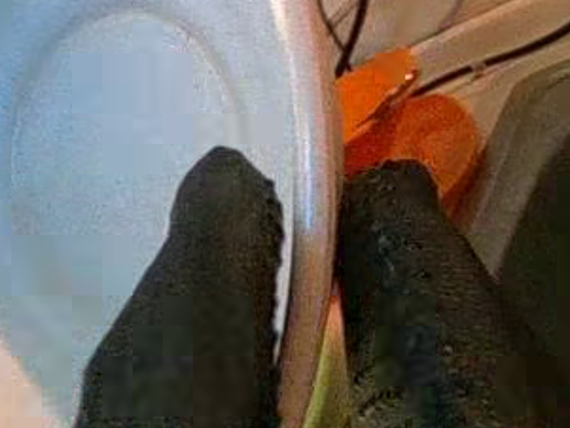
Input: Say the depth of the bowl @ 29,69.
Output: About 171 millimetres from the camera.
Input: How far is the surface at 2,374 from where the picture was taken?
Output: Roughly 176 millimetres.
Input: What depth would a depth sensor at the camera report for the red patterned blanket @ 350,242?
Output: There isn't a red patterned blanket in this view.
